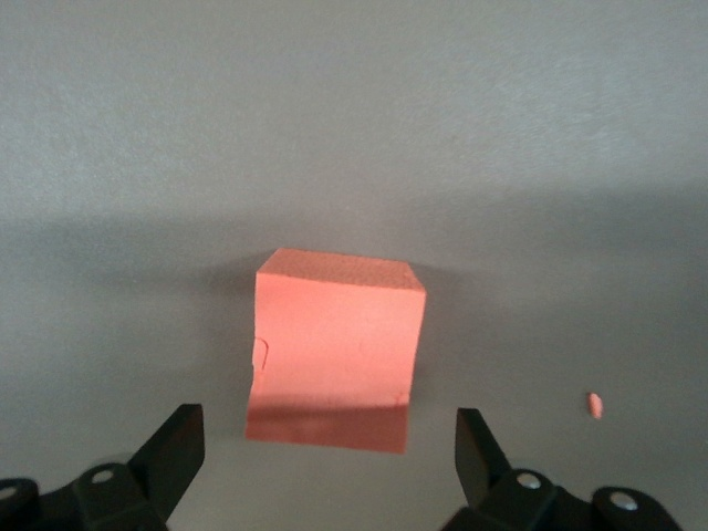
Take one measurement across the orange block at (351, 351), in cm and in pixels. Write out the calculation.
Physical size: about 5.8 cm
Edges: (253, 342), (415, 357)
Size in pixels = sqrt((415 - 253)^2 + (357 - 342)^2) = 163 px
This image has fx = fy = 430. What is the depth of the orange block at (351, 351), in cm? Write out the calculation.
Distance = focal length * physical size / size in pixels = 430 * 5.8 / 163 = 15.3 cm
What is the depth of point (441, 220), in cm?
19.1
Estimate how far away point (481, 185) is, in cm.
18.8
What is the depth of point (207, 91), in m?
0.18
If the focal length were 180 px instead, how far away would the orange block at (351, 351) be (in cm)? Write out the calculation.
Distance = focal length * physical size / size in pixels = 180 * 5.8 / 163 = 6.4 cm
